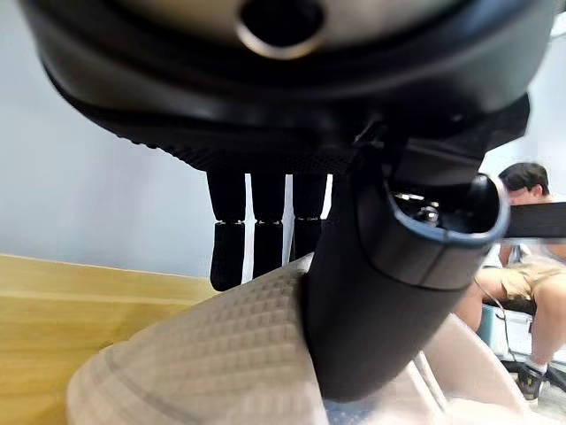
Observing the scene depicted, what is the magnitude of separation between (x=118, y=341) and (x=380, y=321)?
13.1 centimetres

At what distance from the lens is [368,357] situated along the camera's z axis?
70 millimetres

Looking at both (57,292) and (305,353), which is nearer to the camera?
(305,353)

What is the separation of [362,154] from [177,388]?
0.304 feet

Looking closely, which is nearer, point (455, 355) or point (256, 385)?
point (256, 385)

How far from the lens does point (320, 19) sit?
4.4 cm

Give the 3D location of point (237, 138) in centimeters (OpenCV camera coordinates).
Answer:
(-1.4, -1.9, 6.1)

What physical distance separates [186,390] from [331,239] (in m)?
0.069

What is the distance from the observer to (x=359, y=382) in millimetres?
78

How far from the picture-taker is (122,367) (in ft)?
0.335

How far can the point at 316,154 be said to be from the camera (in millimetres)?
73

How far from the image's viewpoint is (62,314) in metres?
0.131

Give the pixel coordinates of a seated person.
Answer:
(533, 278)

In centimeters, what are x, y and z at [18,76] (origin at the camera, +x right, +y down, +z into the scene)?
(-17.1, -9.0, 16.0)

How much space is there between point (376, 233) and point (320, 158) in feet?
0.106

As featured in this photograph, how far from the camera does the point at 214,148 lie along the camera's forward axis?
0.224 ft

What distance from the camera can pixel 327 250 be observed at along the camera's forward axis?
0.066 m

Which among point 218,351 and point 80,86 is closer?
point 80,86
